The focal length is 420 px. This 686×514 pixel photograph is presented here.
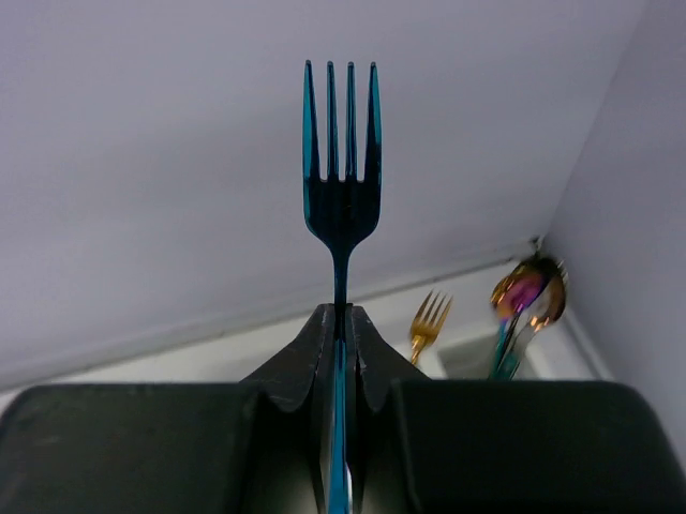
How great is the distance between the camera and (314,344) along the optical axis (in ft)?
0.342

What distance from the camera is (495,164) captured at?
0.457 meters

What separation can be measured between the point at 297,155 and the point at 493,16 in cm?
19.5

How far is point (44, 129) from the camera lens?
1.040 feet

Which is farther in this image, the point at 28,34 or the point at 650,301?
the point at 650,301

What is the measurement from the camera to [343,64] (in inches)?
12.95

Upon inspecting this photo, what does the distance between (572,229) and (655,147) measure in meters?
0.164

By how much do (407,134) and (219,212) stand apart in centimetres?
20.1

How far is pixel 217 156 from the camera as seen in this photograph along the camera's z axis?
1.223ft

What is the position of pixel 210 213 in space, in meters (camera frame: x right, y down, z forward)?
(-0.129, -0.042, 0.425)

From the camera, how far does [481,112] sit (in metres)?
0.395

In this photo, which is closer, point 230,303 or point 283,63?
point 283,63

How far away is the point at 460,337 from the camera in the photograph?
375mm

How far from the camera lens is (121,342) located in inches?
22.52

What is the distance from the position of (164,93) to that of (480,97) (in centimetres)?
26.9

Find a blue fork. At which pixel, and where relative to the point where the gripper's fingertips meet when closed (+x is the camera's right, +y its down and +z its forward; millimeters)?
(341,205), offset (1, -38, -5)

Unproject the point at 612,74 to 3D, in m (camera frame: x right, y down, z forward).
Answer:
(0.254, -0.168, 0.388)

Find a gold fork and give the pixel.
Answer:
(429, 319)

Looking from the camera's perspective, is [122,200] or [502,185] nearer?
[122,200]
